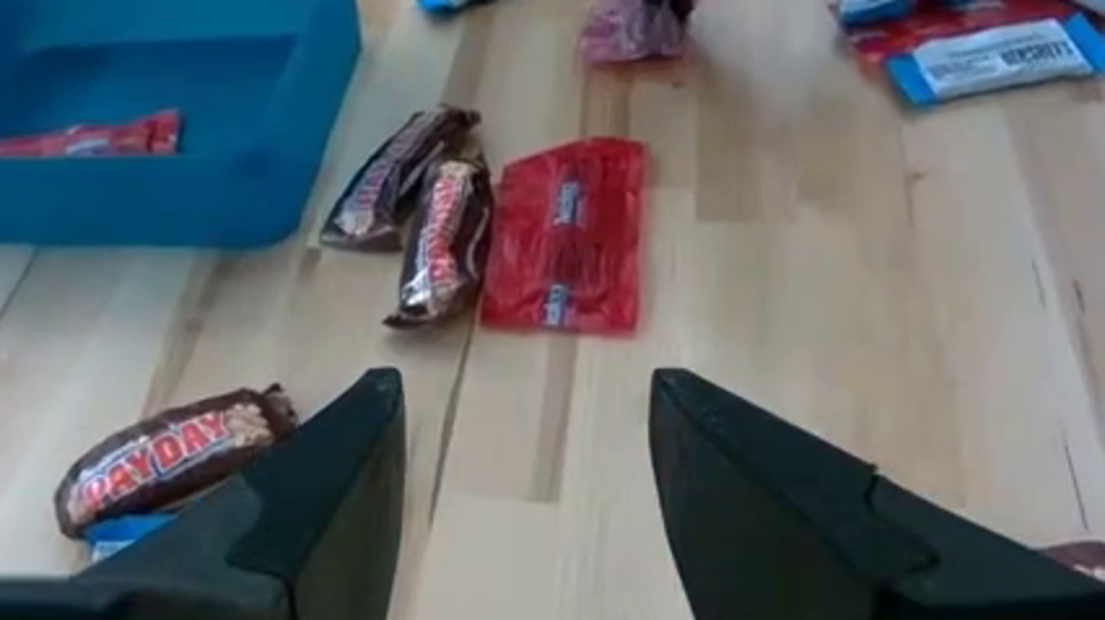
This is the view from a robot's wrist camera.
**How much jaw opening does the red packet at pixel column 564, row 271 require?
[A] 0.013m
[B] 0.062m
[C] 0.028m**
B

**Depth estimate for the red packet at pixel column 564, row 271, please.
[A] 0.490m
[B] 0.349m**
B

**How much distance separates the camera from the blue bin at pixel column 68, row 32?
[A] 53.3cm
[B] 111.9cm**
A

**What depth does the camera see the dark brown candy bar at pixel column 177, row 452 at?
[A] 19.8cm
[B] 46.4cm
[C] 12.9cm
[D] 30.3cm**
D

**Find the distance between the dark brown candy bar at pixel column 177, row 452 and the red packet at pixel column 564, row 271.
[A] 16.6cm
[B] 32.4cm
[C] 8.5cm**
A

